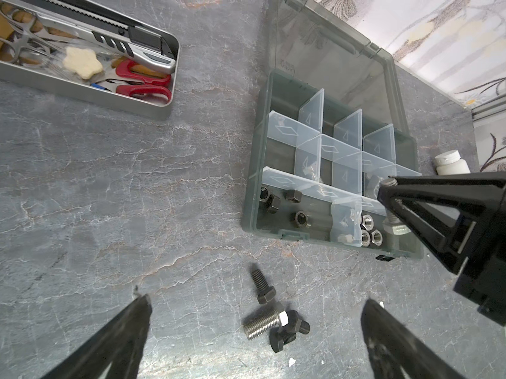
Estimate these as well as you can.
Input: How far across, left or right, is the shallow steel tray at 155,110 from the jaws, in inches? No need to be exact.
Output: 4in left
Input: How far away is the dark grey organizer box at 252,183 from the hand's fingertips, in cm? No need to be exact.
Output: 16cm
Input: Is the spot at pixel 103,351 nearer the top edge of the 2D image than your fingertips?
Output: no
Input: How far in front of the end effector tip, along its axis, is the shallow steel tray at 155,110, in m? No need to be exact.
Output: 0.17m
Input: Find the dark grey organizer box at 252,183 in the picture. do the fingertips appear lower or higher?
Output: lower
